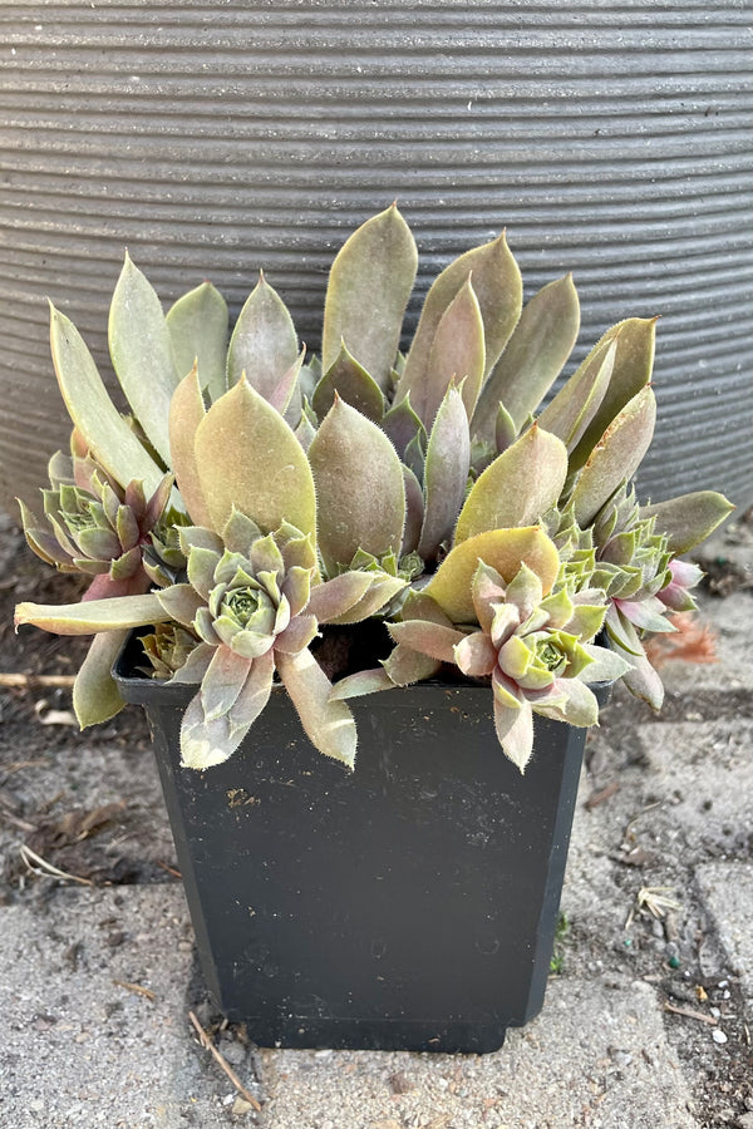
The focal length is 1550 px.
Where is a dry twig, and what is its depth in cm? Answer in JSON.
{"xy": [224, 1063], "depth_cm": 37.6}
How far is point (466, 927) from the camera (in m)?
0.359
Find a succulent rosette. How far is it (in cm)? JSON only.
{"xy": [363, 497], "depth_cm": 32.7}
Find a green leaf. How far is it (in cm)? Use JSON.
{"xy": [143, 355], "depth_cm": 36.1}
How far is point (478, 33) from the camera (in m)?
0.377
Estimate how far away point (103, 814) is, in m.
0.460
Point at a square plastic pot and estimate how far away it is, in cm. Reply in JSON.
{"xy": [370, 871], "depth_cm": 35.3}
